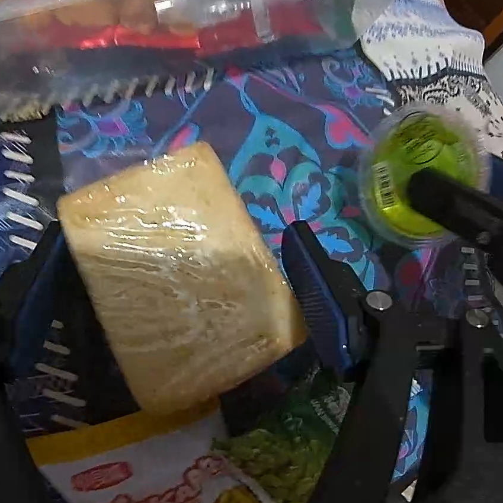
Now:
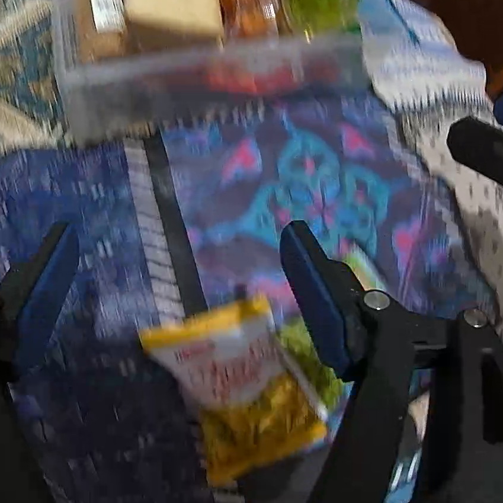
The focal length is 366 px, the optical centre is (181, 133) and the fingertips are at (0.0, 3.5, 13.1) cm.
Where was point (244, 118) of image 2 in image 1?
[184, 94]
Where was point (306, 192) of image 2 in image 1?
[271, 208]
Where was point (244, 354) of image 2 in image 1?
[174, 483]
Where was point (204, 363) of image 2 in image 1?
[115, 498]
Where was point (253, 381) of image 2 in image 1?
out of view
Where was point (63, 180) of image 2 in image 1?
out of view
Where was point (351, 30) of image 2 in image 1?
out of view
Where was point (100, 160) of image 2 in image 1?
out of view
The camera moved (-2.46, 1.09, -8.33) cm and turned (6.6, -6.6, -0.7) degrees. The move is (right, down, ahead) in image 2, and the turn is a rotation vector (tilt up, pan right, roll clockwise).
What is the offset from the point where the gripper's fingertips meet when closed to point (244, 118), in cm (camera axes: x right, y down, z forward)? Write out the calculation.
Match in image 1: (184, 94)
Lens distortion: too large to triangulate
Depth ≈ 26.3 cm
Right of the camera = (x - centre x) · depth / focal length = (244 - 181) · 26.3 / 366 = 4.5 cm
Down from the camera = (y - centre y) · depth / focal length = (118 - 133) · 26.3 / 366 = -1.1 cm
Offset = (right, down, depth) - fingertips = (4.5, -1.1, 26.3) - (0.0, 3.5, 13.1) = (4.5, -4.6, 13.2) cm
Would the fingertips close on that exact spot? no
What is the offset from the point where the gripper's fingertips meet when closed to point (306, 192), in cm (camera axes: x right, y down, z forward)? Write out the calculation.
Match in image 1: (271, 208)
Lens distortion: small
With the camera's turn undone = (271, 208) rotated by (-6.6, 6.6, 0.7) degrees = (320, 258)
Shift in y = 258 - 192 = 66 px
Pixels from centre = 258 - 133 = 125 px
Depth = (focal length · move down - pixels from centre · move ahead) / shift = (366 · 1.09 - 125 · (-8.33)) / 66 = (398.94 - (-1041.25)) / 66 = 1440.19 / 66 = 21.8 cm
Right of the camera ≈ 7.8 cm
Down from the camera ≈ 3.7 cm
Offset = (right, down, depth) - fingertips = (7.8, 3.7, 21.8) - (0.0, 3.5, 13.1) = (7.8, 0.2, 8.7) cm
Would the fingertips close on that exact spot? no
